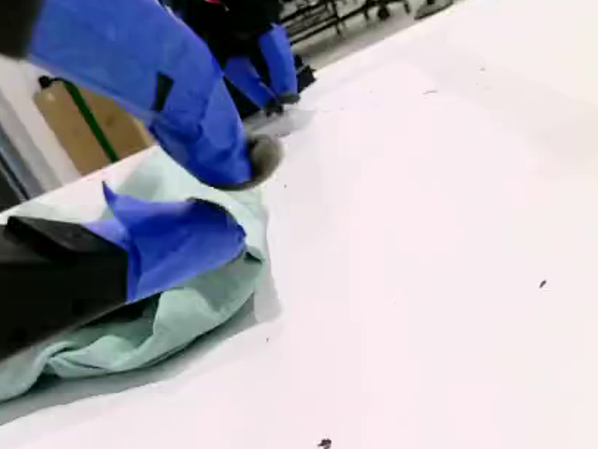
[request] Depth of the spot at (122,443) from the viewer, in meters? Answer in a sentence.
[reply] The spot at (122,443) appears at a camera distance of 0.158 m.
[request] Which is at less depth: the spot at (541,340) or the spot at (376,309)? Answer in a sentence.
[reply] Checking the spot at (541,340) against the spot at (376,309), the one with less depth is the spot at (541,340).
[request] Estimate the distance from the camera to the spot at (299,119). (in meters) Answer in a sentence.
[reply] By my estimate, the spot at (299,119) is 0.422 m from the camera.
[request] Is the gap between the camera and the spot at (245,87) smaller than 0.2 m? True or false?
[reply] false
